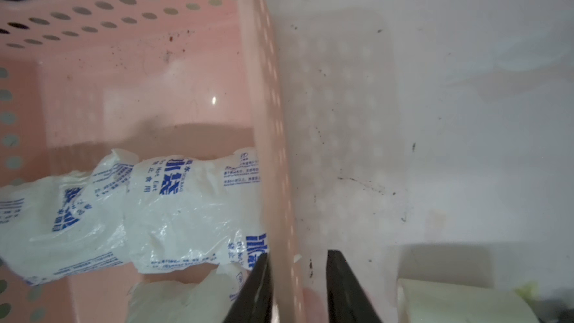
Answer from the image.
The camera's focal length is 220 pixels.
Prompt: how far forward along the gripper's pointing direction is the ice pack at [178, 215] relative to the finger tips
a: 1.8cm b: 2.9cm
Response: b

Prompt: For alignment with the white-headed hammer at [461, 309], how should the TCP move sideways and vertically in the tool frame?
a: right 8.3cm, down 3.5cm b: right 8.3cm, up 3.5cm c: left 8.3cm, down 3.5cm d: left 8.3cm, up 3.5cm
Response: a

Prompt: Left or right: which way must the jaws travel to line up with the ice pack at [178, 215]?
a: right b: left
Response: b

